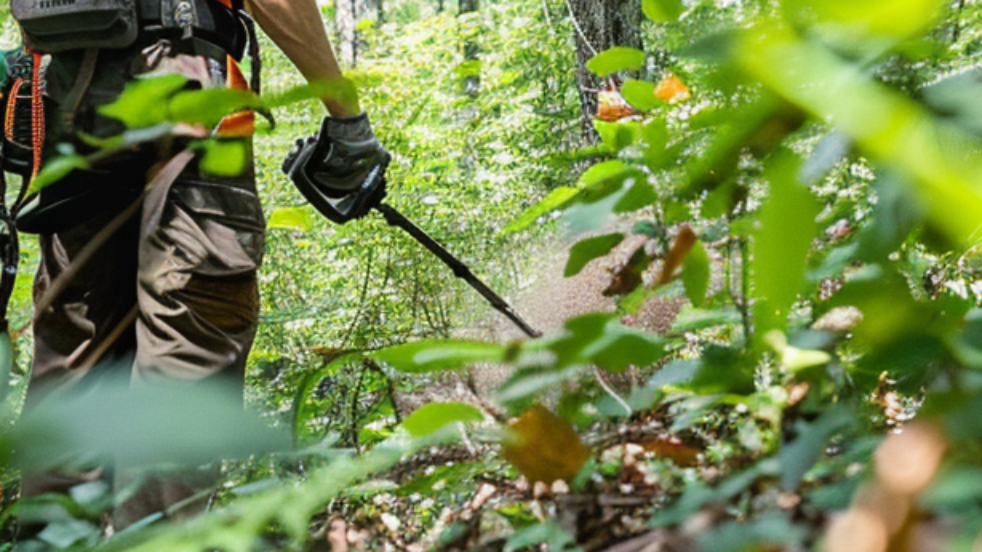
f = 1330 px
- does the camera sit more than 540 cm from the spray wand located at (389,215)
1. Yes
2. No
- 2
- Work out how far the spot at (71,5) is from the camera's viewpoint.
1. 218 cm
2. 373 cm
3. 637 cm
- 1
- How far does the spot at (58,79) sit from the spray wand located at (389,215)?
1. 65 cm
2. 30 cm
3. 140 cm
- 1
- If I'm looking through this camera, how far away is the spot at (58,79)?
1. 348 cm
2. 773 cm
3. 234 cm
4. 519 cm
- 3
